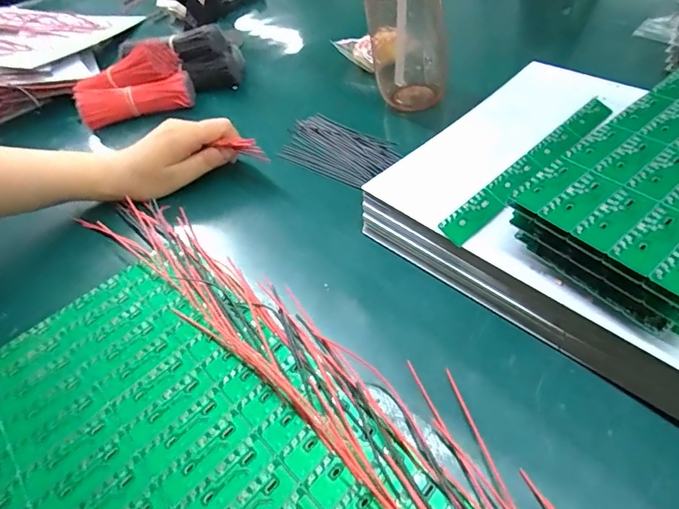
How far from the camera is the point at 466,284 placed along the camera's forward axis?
28.0 cm

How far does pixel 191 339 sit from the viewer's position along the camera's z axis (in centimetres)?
30.6

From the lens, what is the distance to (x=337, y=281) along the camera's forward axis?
1.049ft

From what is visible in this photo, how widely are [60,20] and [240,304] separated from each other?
0.702 metres

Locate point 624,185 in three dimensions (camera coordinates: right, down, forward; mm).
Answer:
(154, -37, 218)

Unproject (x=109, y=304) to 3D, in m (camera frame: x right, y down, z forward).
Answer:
(-0.160, 0.033, 0.345)

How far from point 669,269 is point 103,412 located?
311mm

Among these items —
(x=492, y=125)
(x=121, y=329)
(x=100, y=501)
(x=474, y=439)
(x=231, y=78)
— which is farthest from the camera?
(x=231, y=78)

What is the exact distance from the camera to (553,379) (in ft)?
0.775

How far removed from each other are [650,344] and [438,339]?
0.376 feet

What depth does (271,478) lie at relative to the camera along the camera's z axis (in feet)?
0.778

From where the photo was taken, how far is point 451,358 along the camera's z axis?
25.7 centimetres

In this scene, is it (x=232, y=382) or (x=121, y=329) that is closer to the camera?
(x=232, y=382)

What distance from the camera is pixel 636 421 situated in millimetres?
213

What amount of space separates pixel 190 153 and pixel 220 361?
0.205 m

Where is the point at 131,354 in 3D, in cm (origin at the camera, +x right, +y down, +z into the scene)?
(-13.0, 6.2, 31.1)

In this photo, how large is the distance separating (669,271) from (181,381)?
10.64 inches

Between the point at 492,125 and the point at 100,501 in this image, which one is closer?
the point at 100,501

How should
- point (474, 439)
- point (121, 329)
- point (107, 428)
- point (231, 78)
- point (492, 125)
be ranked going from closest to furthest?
point (474, 439) < point (107, 428) < point (121, 329) < point (492, 125) < point (231, 78)

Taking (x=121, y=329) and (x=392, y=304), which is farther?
(x=121, y=329)

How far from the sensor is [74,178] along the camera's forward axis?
0.401 m

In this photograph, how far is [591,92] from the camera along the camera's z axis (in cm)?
34.5

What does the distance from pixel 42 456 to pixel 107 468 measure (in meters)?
0.041
